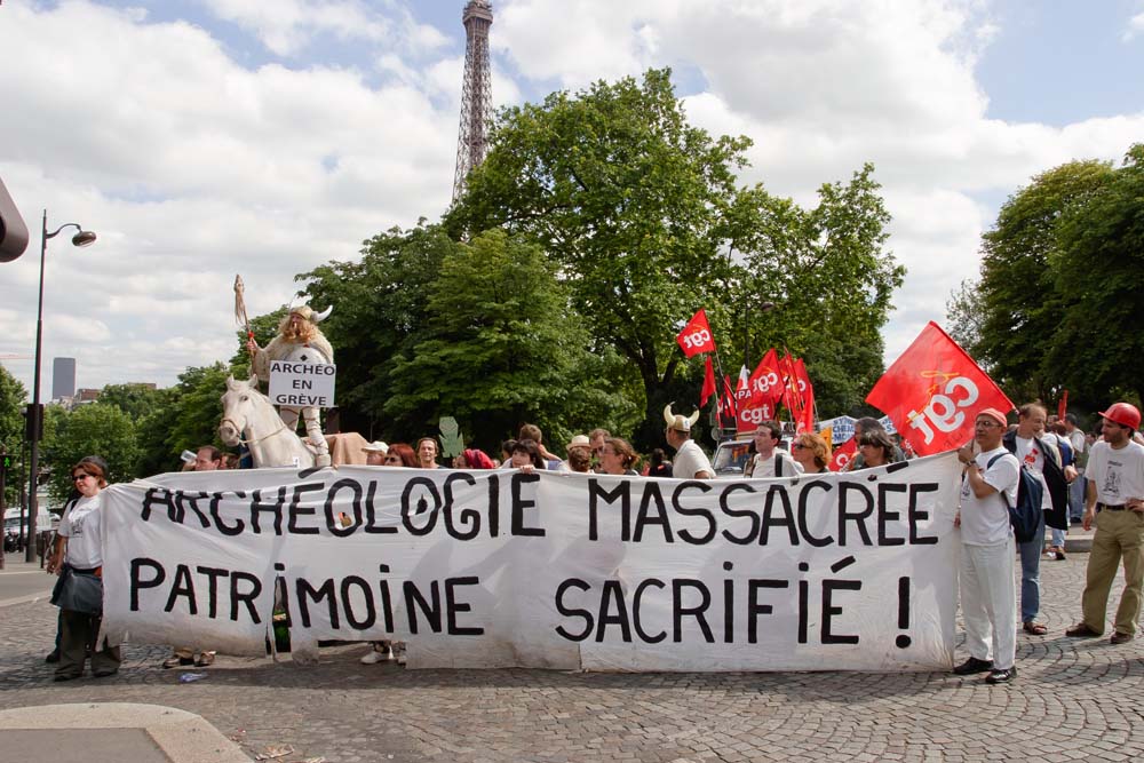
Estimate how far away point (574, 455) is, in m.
8.188
